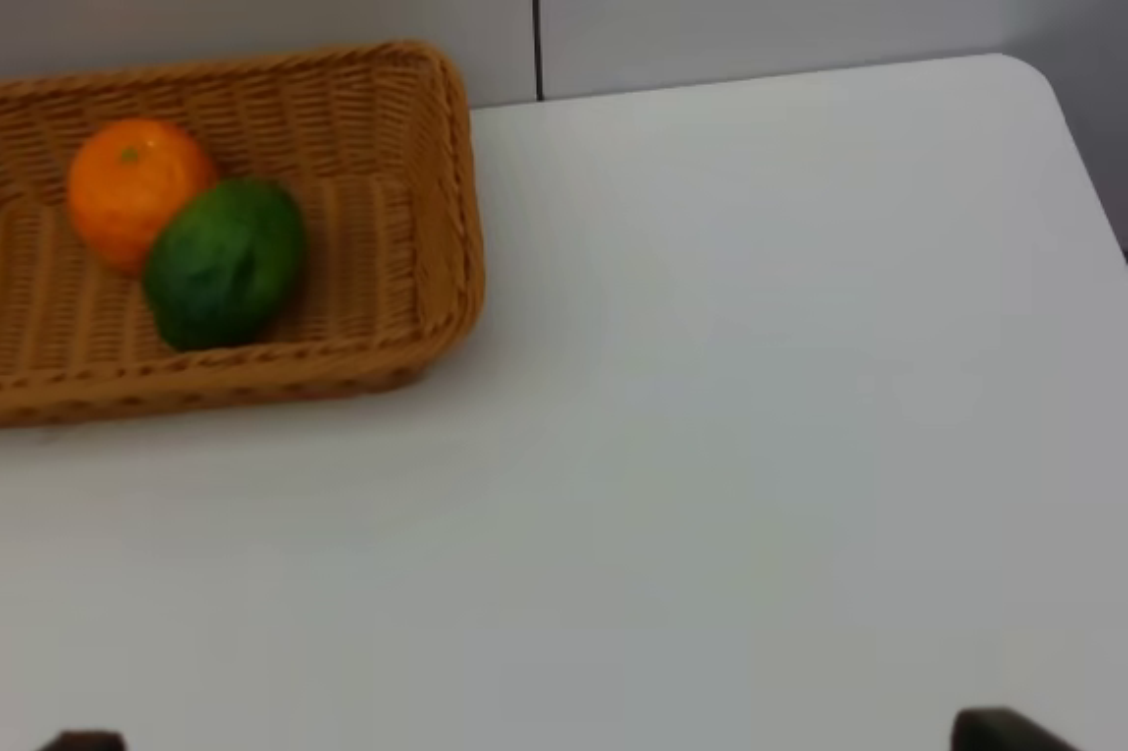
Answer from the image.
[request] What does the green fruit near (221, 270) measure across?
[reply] Just about 6.0 centimetres.
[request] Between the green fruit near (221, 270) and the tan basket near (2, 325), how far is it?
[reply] Approximately 14.7 centimetres.
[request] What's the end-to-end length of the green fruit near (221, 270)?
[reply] My estimate is 8.7 centimetres.
